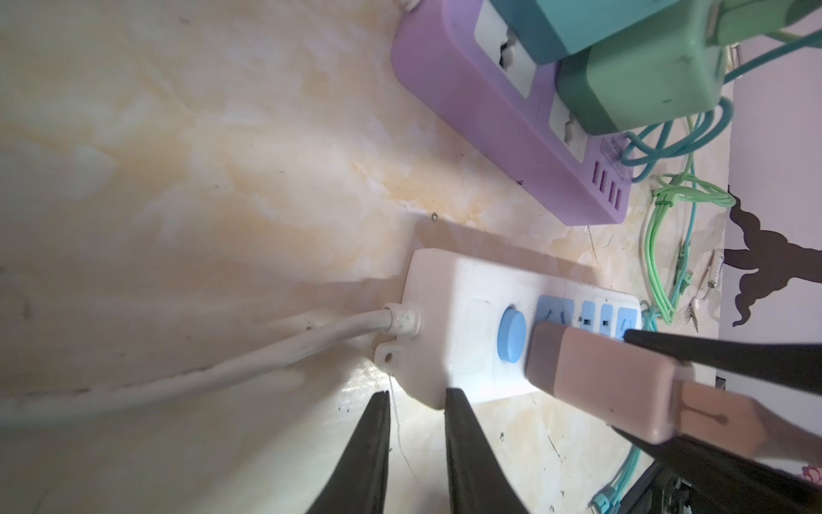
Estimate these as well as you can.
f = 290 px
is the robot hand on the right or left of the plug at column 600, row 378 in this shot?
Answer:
left
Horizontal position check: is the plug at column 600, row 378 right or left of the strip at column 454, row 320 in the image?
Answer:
right
